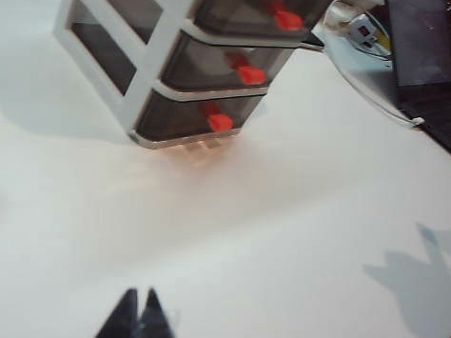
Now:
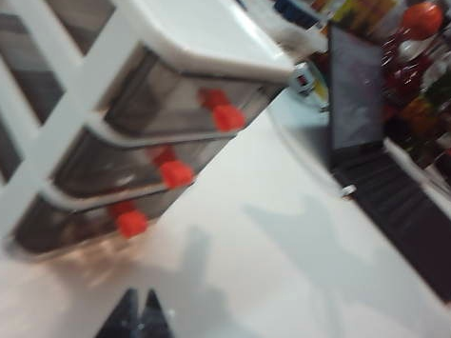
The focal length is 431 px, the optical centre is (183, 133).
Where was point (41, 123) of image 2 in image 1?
[147, 42]
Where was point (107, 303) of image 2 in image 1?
[207, 179]
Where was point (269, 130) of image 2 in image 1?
[335, 73]
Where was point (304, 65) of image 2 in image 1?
[364, 16]
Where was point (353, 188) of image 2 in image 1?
[421, 119]
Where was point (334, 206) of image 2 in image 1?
[402, 133]
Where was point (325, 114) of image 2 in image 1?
[390, 61]
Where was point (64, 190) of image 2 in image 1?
[170, 86]
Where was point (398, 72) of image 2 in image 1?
out of view
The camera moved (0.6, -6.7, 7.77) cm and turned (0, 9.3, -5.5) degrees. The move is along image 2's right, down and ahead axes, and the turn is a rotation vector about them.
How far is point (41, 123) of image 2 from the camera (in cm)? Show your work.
In image 1: (147, 42)
Lens distortion: small
Without the rotation = (147, 42) rotated by (0, -9.3, 5.5) degrees = (84, 33)
Parallax in y = 33 - 123 = -90 px
Pixels from centre = 33 - 133 = -100 px
Depth = (focal length · move down - pixels from centre · move ahead) / parallax = (431 · (-6.7) - (-100) · 7.77) / (-90) = (-2887.7 - (-777)) / (-90) = -2110.7 / (-90) = 23.5 cm
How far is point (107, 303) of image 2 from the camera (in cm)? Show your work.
In image 1: (207, 179)
Lens distortion: small
Without the rotation = (207, 179) rotated by (0, -9.3, 5.5) degrees = (132, 178)
Parallax in y = 178 - 303 = -125 px
Pixels from centre = 178 - 133 = 45 px
Depth = (focal length · move down - pixels from centre · move ahead) / parallax = (431 · (-6.7) - 45 · 7.77) / (-125) = (-2887.7 - 349.65) / (-125) = -3237.35 / (-125) = 25.9 cm
